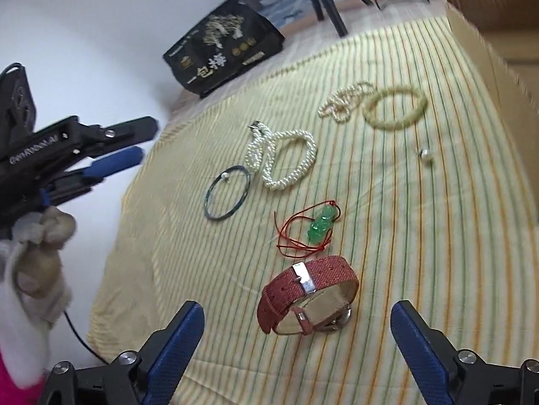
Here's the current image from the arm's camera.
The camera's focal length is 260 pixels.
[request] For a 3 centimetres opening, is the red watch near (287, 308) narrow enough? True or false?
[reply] False.
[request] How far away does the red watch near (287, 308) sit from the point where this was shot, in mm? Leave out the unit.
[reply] 128
